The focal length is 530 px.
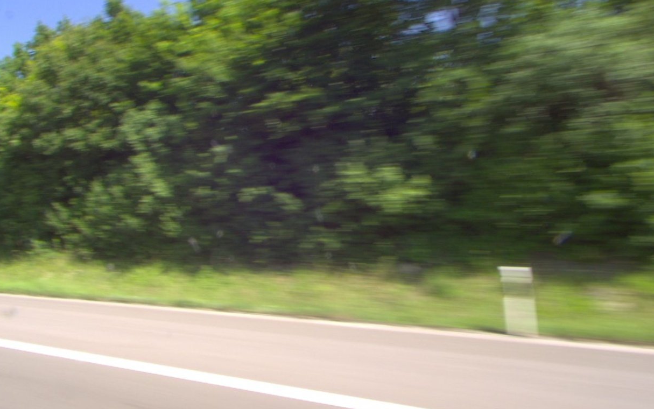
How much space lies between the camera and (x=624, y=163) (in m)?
11.6

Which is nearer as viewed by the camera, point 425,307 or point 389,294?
point 425,307

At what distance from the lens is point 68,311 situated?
10.8 metres

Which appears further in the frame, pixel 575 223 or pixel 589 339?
pixel 575 223

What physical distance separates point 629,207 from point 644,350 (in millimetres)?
4269

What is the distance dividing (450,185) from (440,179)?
1.49 feet

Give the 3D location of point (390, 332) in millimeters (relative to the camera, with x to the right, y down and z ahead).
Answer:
(1052, 2063, 8918)

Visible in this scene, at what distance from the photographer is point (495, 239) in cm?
1298

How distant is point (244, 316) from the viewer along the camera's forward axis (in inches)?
422

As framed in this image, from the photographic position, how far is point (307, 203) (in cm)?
1469

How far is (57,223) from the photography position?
1976cm

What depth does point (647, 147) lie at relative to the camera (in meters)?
11.3

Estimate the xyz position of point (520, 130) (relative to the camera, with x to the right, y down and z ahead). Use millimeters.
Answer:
(4649, -1705, 13485)

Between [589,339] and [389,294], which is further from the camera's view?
[389,294]

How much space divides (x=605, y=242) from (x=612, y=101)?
3.48 metres

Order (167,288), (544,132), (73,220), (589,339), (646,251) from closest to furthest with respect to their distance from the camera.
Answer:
(589,339), (646,251), (544,132), (167,288), (73,220)

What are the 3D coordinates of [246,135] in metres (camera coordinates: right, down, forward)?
(-2.57, -2.10, 16.66)

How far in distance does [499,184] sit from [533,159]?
928mm

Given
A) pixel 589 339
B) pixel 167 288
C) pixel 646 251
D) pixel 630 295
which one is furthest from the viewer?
pixel 167 288

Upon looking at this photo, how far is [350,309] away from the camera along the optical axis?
10.2 m

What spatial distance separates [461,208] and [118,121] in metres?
13.0

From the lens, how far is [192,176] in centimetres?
1653

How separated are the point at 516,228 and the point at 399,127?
4.50 m
